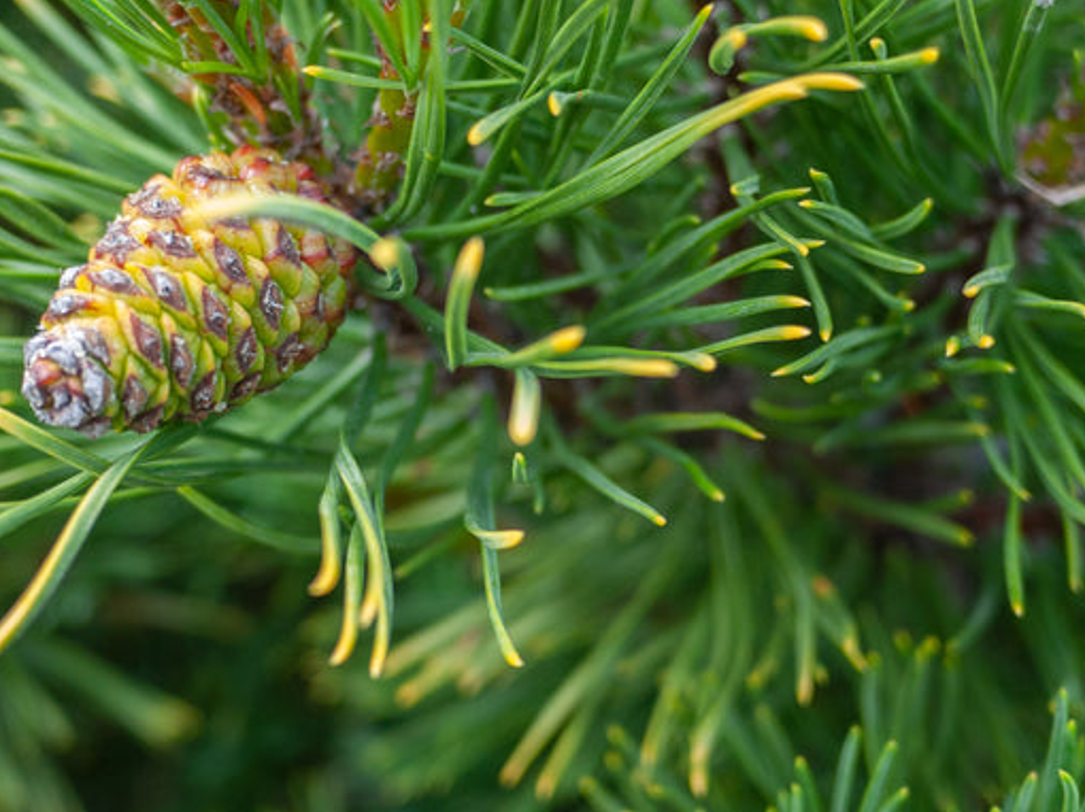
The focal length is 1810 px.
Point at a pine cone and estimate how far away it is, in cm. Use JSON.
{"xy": [188, 305], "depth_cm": 17.9}
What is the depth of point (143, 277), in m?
0.177
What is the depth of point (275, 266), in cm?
18.8
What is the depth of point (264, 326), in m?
0.186
